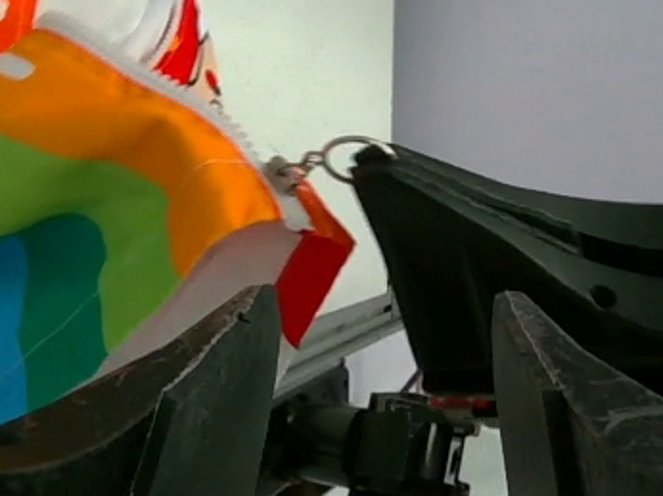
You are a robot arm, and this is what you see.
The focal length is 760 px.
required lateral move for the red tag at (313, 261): Left.
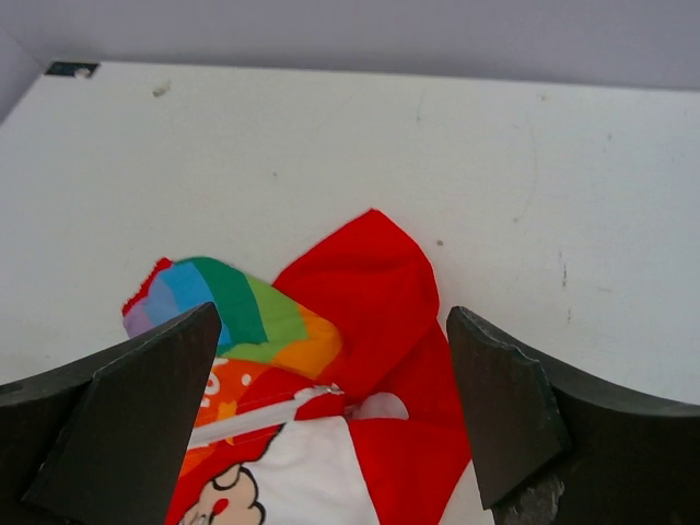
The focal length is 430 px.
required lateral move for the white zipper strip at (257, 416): Left.
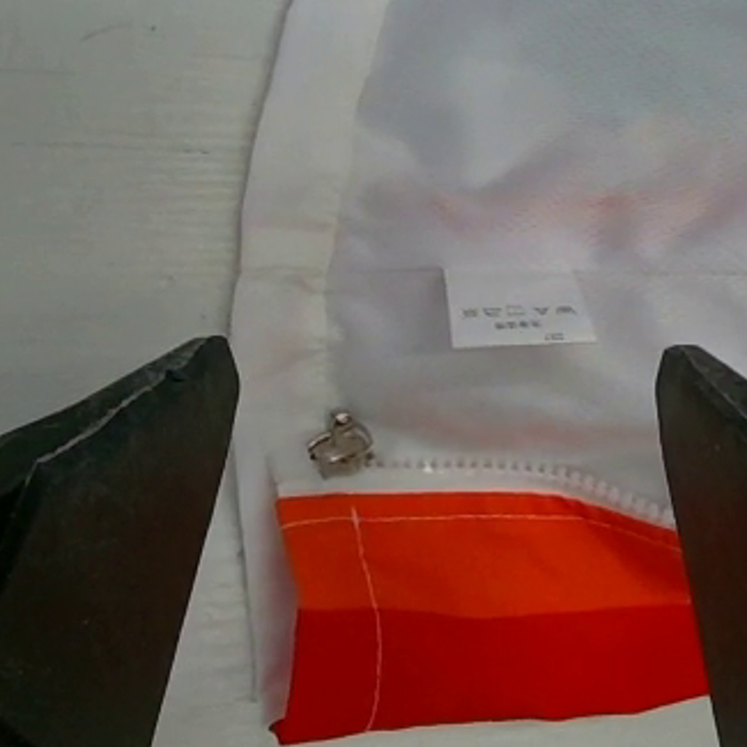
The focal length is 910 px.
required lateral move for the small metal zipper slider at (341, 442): Left.
